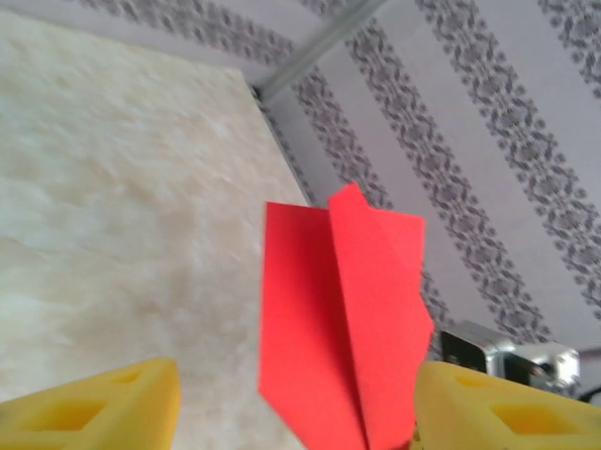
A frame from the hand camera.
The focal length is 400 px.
1. From the jaws, how far left or right is the red paper at (346, 326)?
Something like 0.024 m right.
2. How far is the red paper at (346, 326) beyond where the jaws currently end, along the gripper axis?
Still 0.086 m.
